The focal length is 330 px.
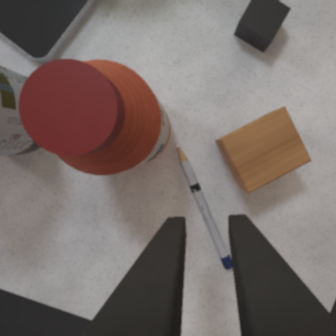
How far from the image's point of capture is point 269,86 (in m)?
0.225

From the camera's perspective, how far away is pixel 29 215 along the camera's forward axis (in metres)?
0.241

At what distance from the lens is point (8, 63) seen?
23.5 centimetres

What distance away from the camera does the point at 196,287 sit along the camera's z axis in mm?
237

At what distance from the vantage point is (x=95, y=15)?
0.229 m

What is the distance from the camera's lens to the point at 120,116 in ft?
0.371

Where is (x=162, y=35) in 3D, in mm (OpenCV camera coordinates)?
(-4, -89, 227)

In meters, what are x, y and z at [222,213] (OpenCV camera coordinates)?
(0.039, 0.032, 0.233)

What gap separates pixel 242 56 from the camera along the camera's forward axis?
225mm

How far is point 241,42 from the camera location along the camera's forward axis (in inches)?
8.82

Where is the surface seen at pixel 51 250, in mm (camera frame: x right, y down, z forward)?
(-79, 57, 242)

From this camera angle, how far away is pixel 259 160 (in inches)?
7.33
